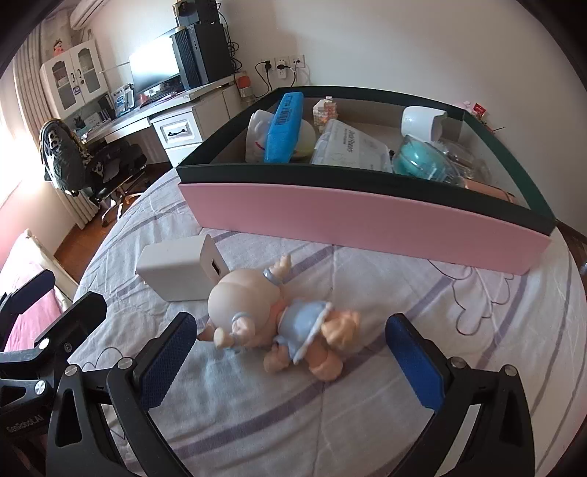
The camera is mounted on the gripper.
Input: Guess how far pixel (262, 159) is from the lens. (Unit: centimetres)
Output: 20 cm
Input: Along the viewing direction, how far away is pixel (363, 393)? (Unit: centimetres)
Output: 9 cm
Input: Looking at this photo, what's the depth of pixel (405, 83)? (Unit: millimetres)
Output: 851 mm
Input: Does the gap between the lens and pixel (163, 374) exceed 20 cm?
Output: No
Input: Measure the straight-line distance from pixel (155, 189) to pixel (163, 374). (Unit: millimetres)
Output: 236 mm
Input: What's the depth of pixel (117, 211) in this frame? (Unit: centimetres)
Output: 151 cm
